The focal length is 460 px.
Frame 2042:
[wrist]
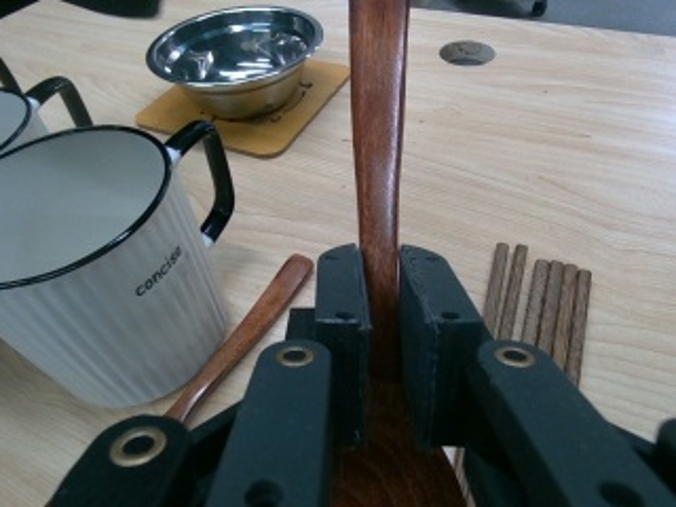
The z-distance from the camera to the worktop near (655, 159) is 11.9 inches.
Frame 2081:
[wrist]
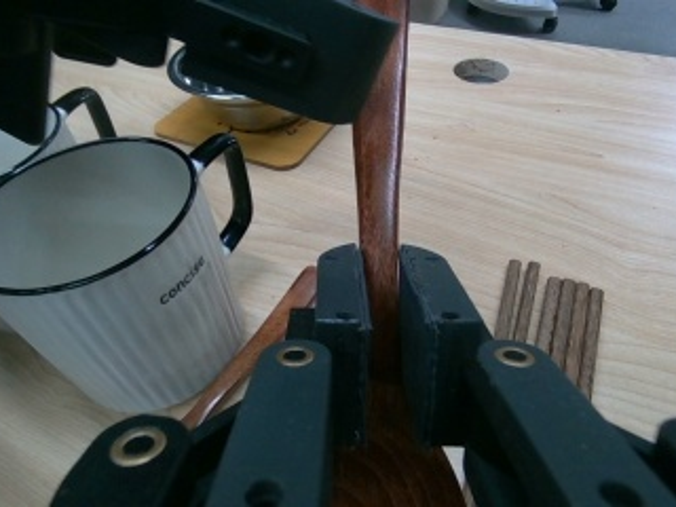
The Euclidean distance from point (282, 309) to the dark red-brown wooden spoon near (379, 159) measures 6.7 inches.
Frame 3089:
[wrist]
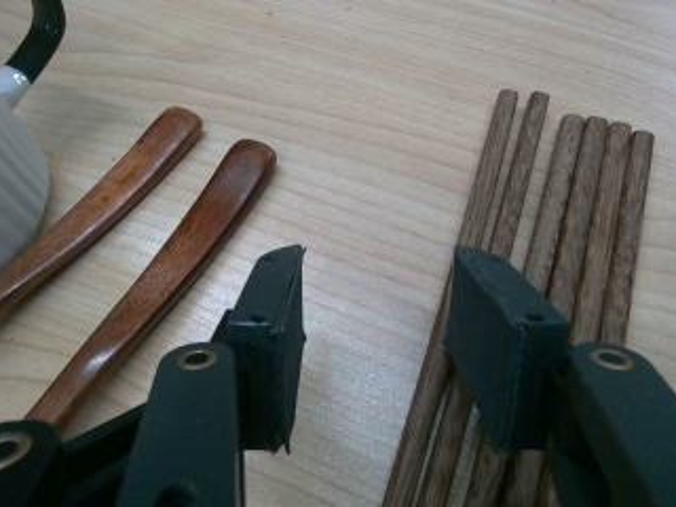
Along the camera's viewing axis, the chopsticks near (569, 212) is 5.1 inches out.
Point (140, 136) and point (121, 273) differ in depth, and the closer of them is point (121, 273).
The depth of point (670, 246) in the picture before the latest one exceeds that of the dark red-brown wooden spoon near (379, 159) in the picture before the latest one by 7.0 inches.
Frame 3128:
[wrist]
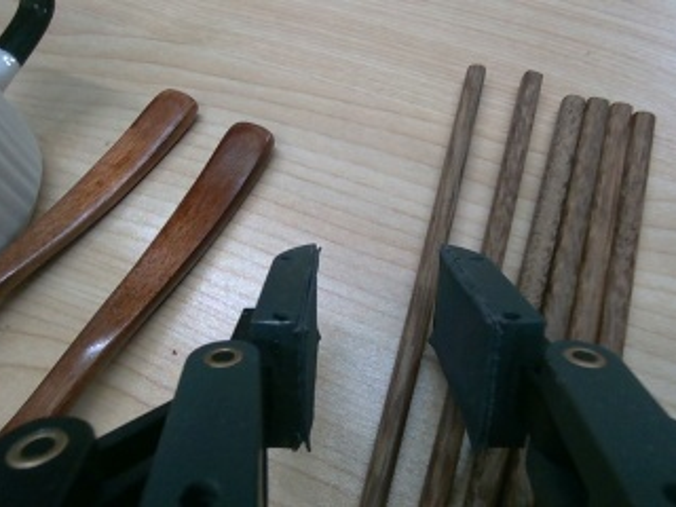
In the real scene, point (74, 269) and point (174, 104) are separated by 2.4 inches, point to point.
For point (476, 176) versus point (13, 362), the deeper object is point (476, 176).
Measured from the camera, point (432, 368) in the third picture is 4.4 inches away.
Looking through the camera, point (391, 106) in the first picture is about 3.7 inches away.
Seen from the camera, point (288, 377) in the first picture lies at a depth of 2.5 inches.
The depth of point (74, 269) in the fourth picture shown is 5.2 inches.
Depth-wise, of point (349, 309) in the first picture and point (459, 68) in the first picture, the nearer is point (349, 309) in the first picture.
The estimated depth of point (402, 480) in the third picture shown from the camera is 4.0 inches.
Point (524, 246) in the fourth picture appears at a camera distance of 5.0 inches.
